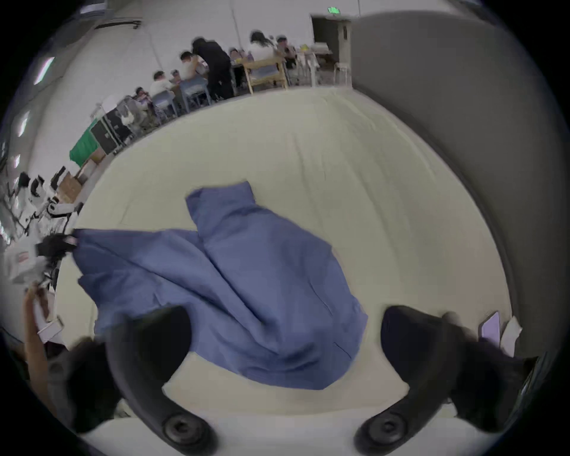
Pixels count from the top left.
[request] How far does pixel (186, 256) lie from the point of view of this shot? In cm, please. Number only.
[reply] 25.8
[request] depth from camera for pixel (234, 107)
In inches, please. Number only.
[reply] 27.4
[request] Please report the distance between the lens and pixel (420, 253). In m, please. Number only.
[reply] 0.219
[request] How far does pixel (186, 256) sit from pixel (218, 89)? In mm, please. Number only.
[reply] 2982
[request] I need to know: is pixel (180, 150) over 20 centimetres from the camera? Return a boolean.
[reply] true
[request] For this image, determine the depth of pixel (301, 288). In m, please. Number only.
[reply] 0.217
